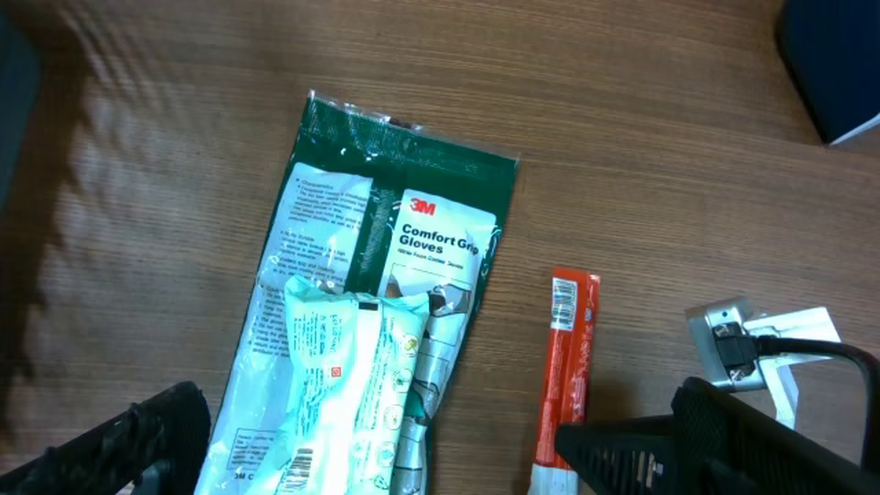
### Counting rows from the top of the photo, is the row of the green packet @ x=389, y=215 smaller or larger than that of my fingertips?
smaller

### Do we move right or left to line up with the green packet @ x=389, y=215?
left

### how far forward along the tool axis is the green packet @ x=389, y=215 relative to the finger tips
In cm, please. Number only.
18

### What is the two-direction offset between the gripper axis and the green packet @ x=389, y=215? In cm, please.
left by 3 / down by 3

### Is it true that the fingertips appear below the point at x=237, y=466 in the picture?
no

